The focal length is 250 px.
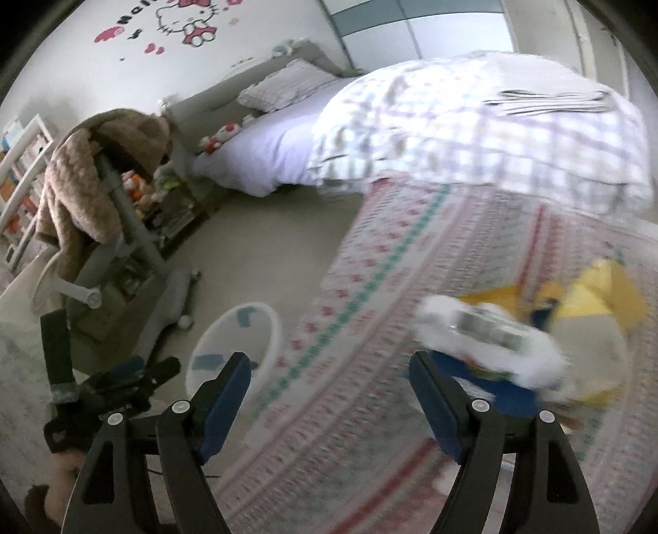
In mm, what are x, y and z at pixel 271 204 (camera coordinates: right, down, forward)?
(-312, -444, 1256)

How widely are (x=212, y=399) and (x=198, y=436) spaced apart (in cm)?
1.6

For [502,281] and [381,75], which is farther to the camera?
[381,75]

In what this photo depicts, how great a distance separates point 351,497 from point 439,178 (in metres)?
0.427

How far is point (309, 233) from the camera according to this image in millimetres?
965

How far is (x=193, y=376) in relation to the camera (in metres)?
0.340

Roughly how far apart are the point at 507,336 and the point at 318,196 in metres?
1.104

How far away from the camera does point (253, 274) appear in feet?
3.073

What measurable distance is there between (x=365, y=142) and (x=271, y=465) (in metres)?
0.504

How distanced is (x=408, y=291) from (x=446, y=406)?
8.54 inches

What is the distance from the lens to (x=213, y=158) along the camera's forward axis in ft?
3.614

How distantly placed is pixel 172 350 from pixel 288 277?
56.4 centimetres

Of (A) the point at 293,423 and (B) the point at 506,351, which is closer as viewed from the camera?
(B) the point at 506,351

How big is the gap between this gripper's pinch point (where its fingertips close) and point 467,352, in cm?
8.6

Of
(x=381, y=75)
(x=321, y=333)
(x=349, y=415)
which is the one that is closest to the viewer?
(x=349, y=415)

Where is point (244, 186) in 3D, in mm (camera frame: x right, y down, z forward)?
(-418, -498, 1110)

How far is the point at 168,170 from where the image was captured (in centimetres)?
119.1

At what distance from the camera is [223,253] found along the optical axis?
114.2 cm

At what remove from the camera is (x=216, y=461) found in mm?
525

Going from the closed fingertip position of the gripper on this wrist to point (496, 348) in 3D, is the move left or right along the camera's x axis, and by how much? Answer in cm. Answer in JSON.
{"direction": "right", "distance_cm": 9.8}

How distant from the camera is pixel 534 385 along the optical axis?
110mm

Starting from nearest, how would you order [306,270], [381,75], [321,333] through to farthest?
[321,333], [381,75], [306,270]

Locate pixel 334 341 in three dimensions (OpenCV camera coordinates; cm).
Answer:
(0.4, 5.8, 27.7)

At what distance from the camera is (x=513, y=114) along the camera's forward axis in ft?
0.709

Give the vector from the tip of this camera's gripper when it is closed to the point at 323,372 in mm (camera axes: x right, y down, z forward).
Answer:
(-9, 52, 129)

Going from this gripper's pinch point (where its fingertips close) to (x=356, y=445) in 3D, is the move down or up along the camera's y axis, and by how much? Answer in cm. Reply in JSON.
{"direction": "down", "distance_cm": 10.7}

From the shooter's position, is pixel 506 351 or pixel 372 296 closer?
pixel 506 351
